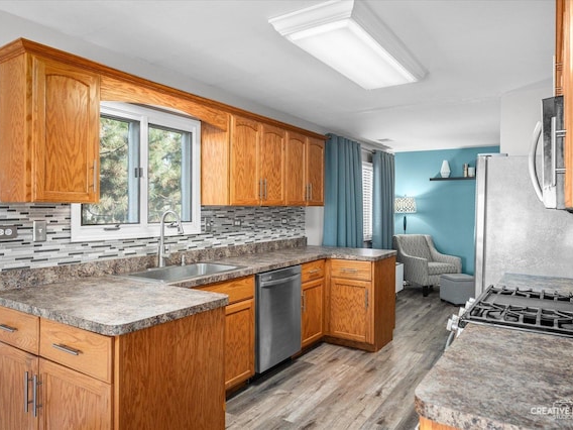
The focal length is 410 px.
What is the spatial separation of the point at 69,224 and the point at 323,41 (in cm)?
182

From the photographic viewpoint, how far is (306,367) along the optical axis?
3.36m

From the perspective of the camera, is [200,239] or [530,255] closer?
[530,255]

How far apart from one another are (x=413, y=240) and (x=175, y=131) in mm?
4667

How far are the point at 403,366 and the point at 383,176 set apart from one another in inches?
142

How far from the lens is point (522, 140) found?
3438 millimetres

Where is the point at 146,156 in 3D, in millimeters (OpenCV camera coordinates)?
(-999, -414, 2927)

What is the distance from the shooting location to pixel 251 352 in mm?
2966

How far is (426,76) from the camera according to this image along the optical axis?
312 centimetres

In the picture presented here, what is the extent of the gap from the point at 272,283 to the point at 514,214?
67.3 inches

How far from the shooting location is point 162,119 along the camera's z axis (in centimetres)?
304

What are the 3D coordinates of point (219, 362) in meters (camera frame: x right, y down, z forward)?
(-0.33, 0.73, 2.01)

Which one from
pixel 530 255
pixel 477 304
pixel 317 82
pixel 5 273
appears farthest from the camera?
pixel 317 82

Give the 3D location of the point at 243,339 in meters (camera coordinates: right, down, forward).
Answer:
(-0.30, 0.88, 2.89)

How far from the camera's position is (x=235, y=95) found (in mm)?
3644

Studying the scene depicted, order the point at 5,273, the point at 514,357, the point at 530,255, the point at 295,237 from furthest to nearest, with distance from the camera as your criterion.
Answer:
the point at 295,237
the point at 530,255
the point at 5,273
the point at 514,357

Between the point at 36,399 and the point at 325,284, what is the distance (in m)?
2.54

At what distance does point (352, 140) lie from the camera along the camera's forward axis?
5.61m

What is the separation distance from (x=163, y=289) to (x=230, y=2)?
1.49 m

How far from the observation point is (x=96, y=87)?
7.47ft

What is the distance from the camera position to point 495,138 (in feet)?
19.3

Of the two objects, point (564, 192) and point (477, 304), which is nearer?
point (564, 192)

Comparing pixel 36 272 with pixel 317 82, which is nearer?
pixel 36 272
